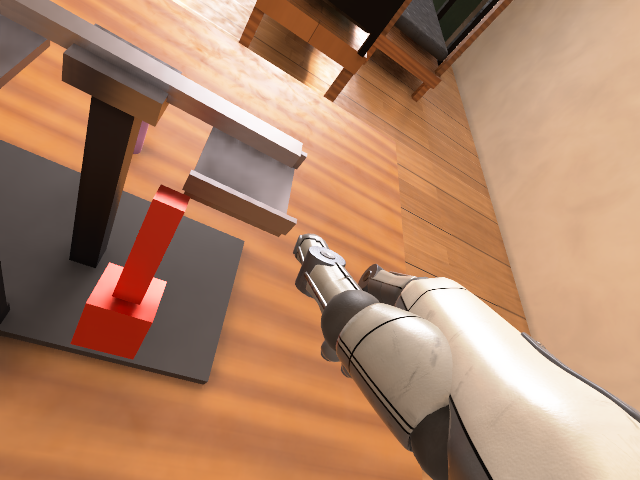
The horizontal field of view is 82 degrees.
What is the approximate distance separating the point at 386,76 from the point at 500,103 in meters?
1.19

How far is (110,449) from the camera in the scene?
0.31 m

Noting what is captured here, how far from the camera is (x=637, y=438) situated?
0.208 ft

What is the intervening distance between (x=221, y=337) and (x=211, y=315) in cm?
2.9

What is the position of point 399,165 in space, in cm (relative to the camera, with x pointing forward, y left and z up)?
(257.1, -55.7, 52.2)

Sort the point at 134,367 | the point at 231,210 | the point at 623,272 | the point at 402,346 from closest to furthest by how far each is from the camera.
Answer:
the point at 402,346
the point at 231,210
the point at 134,367
the point at 623,272

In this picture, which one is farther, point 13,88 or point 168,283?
point 13,88

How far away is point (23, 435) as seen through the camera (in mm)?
287

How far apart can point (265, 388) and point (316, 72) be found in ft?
8.42

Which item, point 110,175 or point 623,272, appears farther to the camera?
point 623,272

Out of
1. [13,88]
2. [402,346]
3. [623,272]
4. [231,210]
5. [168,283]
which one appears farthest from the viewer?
[623,272]

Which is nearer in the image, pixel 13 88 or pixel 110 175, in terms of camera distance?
pixel 110 175

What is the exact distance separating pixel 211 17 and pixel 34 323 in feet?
7.90

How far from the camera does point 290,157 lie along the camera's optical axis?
242 millimetres

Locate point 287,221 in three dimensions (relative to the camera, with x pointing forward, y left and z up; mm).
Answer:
(247, 22, 12)

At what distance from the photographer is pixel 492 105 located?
142.59 inches

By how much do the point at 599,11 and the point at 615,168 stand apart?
154.2 cm

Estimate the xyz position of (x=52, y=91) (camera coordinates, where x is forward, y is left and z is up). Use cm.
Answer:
(45.2, 33.0, 18.3)

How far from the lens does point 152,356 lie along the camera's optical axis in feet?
1.16

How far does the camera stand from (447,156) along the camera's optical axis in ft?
10.20

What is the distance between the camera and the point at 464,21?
4.76 m

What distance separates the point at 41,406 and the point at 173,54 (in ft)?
1.77

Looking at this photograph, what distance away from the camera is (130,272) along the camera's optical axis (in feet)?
0.67
